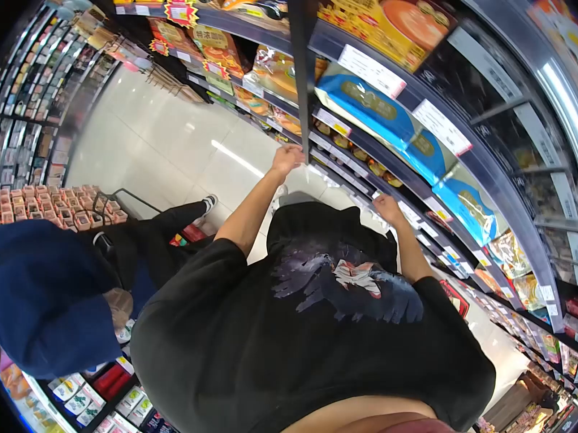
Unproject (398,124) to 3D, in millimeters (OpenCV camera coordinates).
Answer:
(228, -196, 397)

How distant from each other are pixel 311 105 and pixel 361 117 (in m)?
0.15

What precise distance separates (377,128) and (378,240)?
10.92 inches

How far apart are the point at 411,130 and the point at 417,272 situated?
314 mm

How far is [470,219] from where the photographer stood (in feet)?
1.42

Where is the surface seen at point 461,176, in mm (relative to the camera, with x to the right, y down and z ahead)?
(401, -97, 400)

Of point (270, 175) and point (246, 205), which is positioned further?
point (270, 175)

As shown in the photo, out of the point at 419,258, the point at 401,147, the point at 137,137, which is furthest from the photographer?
the point at 137,137

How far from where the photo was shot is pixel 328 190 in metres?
1.40

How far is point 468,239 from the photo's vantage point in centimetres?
49.3

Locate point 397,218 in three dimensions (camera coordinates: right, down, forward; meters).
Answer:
(0.296, 0.006, 0.559)

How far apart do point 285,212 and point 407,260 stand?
338 mm

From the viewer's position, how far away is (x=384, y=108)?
1.330ft

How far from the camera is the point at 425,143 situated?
420mm

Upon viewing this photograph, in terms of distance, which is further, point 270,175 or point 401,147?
point 270,175

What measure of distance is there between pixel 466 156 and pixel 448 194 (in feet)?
0.74

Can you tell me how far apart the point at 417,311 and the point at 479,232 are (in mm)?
408

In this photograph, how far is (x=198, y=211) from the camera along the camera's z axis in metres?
1.26

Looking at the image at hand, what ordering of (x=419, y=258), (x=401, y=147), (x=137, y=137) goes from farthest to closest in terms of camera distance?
(x=137, y=137), (x=419, y=258), (x=401, y=147)

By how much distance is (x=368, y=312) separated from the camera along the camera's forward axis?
23.0 cm

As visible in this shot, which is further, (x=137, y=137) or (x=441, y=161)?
(x=137, y=137)

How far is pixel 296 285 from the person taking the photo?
10.28 inches

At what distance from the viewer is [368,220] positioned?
4.565ft
